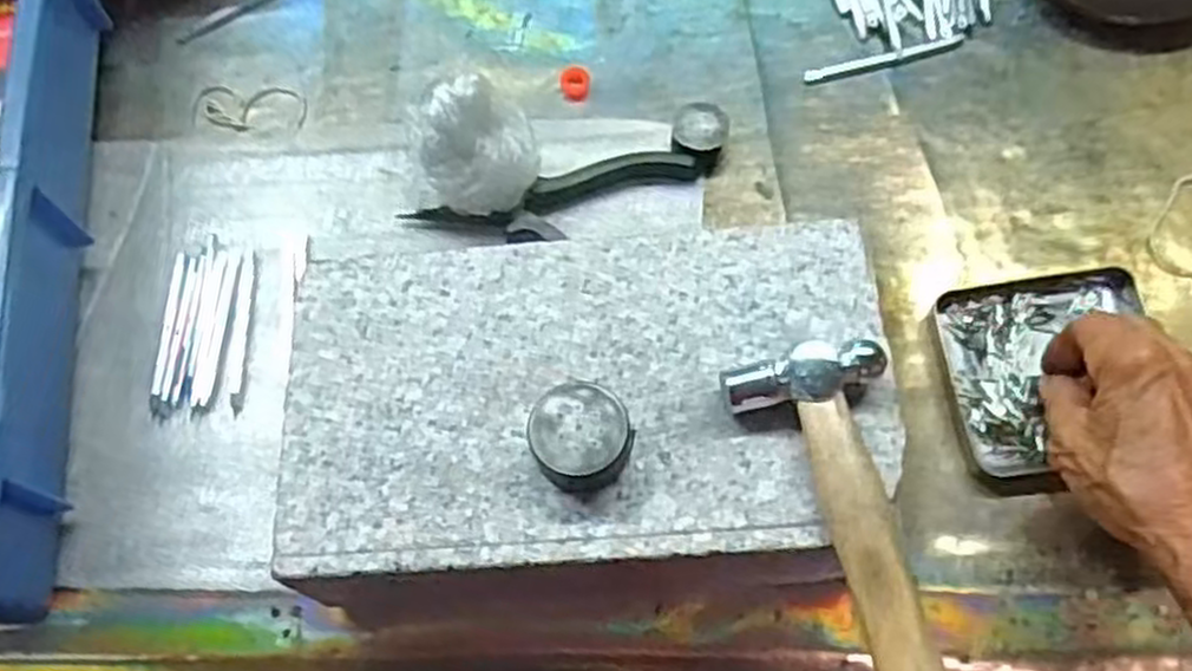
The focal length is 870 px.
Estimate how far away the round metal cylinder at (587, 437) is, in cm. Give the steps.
Edges: (581, 380), (581, 493)
Physical span ~ 4.3 cm
Apparent span = 493 - 380 = 113 px
Distance from the camera = focal length * physical span / apparent span = 870 * 4.3 / 113 = 33.1 cm
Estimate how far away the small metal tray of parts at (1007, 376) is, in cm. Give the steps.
Edges: (1034, 277), (1034, 493)
Physical span ~ 10.4 cm
Apparent span = 493 - 277 = 216 px
Distance from the camera = focal length * physical span / apparent span = 870 * 10.4 / 216 = 41.9 cm
